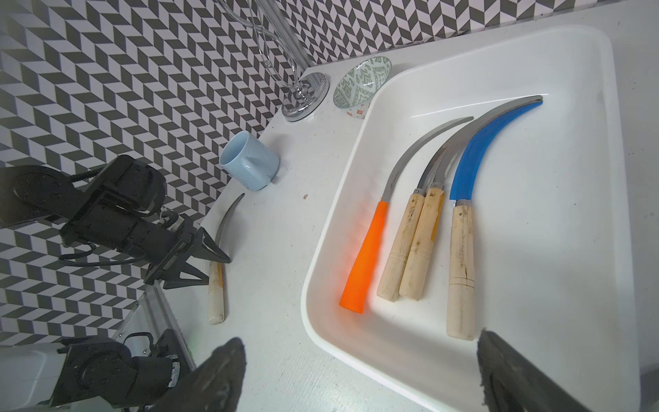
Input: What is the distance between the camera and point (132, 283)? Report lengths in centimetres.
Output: 55.7 centimetres.
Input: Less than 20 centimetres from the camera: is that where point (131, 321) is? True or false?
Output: False.
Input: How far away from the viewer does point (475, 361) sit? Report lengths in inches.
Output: 8.0 inches.
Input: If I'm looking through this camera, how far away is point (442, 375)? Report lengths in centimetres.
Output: 20.7 centimetres.
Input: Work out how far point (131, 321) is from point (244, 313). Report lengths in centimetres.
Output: 38.6 centimetres.
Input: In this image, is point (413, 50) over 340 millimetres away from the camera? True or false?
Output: True.
